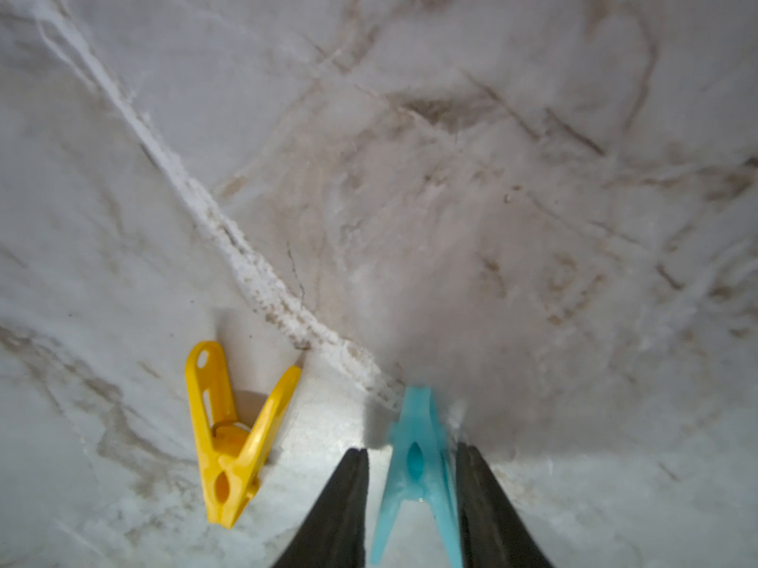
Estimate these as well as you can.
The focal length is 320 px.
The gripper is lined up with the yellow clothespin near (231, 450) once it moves 5.5 cm left and 0.4 cm up.
